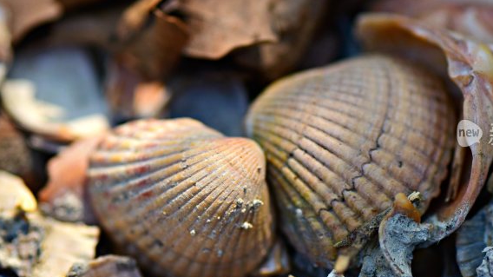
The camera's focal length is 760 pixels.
What distance is the mud-covered shell located at x=351, y=144 from the camera at?
a. 77 millimeters
b. 121 millimeters
c. 31 millimeters
d. 49 millimeters
Answer: b. 121 millimeters
What distance is the white shell fragment located at x=55, y=95 from the camera at?
a. 147 millimeters
b. 85 millimeters
Answer: a. 147 millimeters
What distance is the dry brown leaf located at x=231, y=3 from the camera at?
a. 139 millimeters
b. 250 millimeters
Answer: a. 139 millimeters
What distance is the seashell located at x=470, y=160 from the camera at?
a. 78 millimeters
b. 123 millimeters
Answer: b. 123 millimeters
Do you know how wide the white shell fragment located at x=55, y=95 is?
a. 43 millimeters
b. 11 millimeters
c. 21 millimeters
Answer: c. 21 millimeters
the mud-covered shell located at x=351, y=144, width
a. 94 millimeters
b. 66 millimeters
c. 46 millimeters
d. 33 millimeters
Answer: d. 33 millimeters
